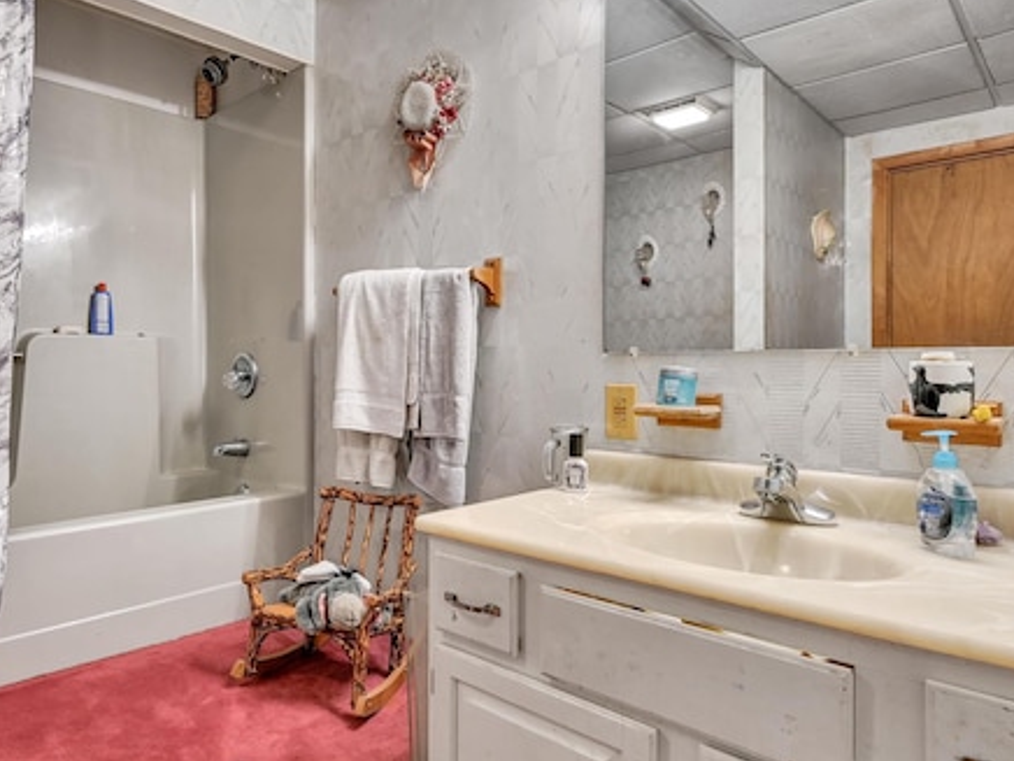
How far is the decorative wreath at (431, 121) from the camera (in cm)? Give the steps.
Endpoints: (447, 54), (414, 189)
Physical size ≈ 40.3 cm
Apparent size = √((447 − 414)² + (189 − 54)²) = 139 px
Focal length ≈ 700 px
Distance = focal length × physical size / apparent size = 700 × 40.3 / 139 = 202.9 cm
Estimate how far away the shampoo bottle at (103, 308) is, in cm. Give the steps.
Endpoints: (101, 281), (101, 335)
Physical size ≈ 20.6 cm
Apparent size = 335 − 281 = 54 px
Distance = focal length × physical size / apparent size = 700 × 20.6 / 54 = 267.0 cm
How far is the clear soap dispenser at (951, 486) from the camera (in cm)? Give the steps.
Endpoints: (947, 430), (947, 556)
Physical size ≈ 18.9 cm
Apparent size = 556 − 430 = 126 px
Distance = focal length × physical size / apparent size = 700 × 18.9 / 126 = 105.0 cm
